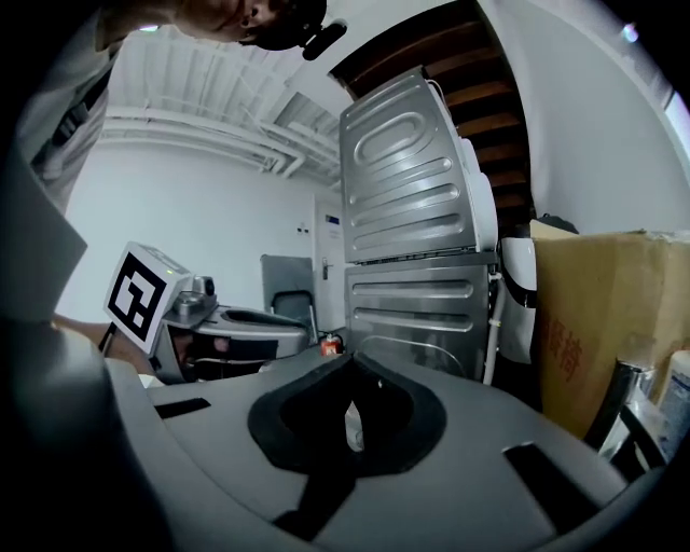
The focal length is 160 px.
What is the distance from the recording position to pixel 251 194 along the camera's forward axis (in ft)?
5.389

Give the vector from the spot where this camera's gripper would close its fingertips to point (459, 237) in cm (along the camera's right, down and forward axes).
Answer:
(29.5, -14.5, 26.6)

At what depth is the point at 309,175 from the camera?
228.4 centimetres

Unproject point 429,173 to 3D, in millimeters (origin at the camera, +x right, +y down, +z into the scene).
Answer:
(239, -299, 413)

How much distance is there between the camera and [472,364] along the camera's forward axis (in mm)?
336

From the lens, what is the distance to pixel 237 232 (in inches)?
60.08

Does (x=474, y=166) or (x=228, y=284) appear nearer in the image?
(x=474, y=166)

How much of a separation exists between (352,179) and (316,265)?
1.769 meters

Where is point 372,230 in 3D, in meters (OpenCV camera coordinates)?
(0.080, -0.150, 0.556)

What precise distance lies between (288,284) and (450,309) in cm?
166.9

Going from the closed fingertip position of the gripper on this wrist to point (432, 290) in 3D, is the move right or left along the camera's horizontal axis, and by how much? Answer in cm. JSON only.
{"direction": "right", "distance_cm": 23.9}

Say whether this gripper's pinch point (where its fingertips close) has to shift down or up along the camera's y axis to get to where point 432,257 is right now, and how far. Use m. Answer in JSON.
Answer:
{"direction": "up", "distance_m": 0.098}

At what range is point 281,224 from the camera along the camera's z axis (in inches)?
75.96

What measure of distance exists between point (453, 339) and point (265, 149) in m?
2.272

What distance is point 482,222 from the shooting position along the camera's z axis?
0.354 meters

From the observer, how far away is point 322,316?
229.2cm

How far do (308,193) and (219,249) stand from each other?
148.1cm

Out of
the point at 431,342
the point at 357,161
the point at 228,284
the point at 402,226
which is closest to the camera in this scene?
the point at 431,342

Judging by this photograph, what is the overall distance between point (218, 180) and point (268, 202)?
0.644 meters

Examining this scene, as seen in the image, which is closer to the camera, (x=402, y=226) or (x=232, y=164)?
(x=402, y=226)

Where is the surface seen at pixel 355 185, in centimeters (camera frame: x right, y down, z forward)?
(2.3, -34.7, 60.3)

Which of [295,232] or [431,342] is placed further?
[295,232]

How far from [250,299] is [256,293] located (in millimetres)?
84

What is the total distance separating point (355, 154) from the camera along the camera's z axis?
0.598 metres

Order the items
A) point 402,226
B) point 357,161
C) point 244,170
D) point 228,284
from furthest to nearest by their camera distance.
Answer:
point 244,170 → point 228,284 → point 357,161 → point 402,226

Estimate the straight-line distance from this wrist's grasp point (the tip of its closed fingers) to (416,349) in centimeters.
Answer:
44.0

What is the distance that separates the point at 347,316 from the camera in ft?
2.099
